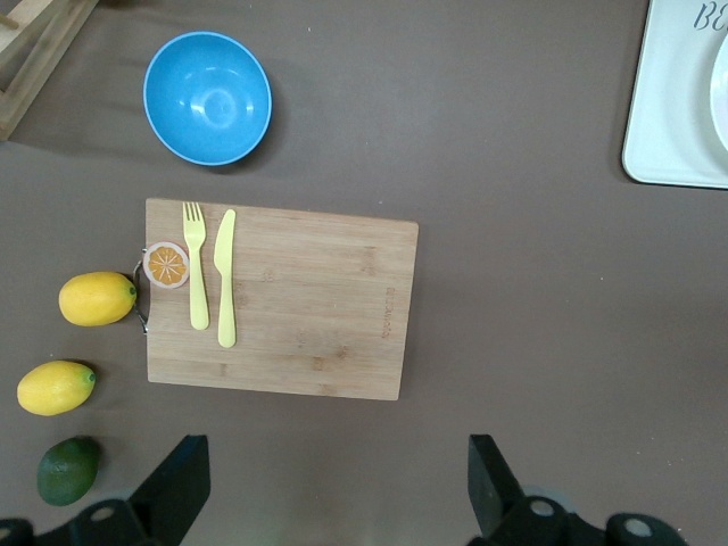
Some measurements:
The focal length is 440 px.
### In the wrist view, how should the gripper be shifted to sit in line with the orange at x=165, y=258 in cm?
23.7 centimetres to the left, then 5.3 centimetres up

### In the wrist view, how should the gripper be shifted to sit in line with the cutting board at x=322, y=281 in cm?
4.7 centimetres to the left, then 2.4 centimetres up

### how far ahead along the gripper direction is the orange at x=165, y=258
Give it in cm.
About 37.6 centimetres

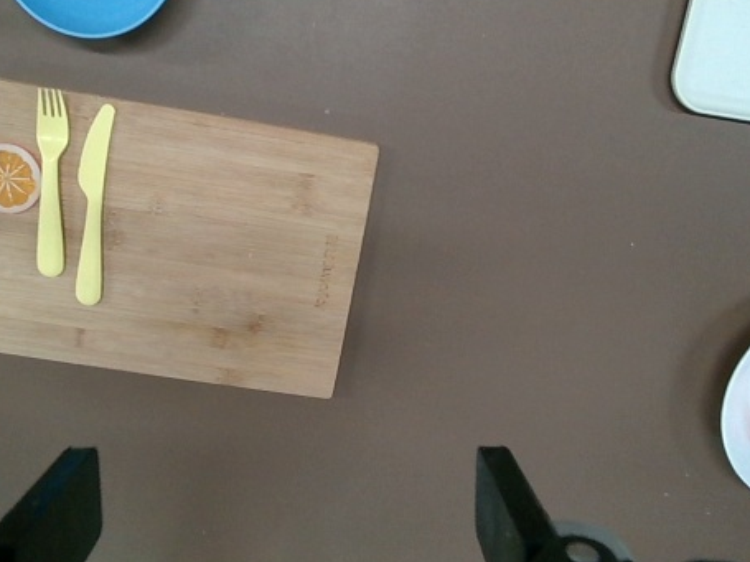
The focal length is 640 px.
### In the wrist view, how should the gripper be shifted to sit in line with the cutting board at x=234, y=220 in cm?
7.2 centimetres to the left, then 2.8 centimetres up

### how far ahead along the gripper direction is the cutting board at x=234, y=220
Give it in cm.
About 38.9 centimetres

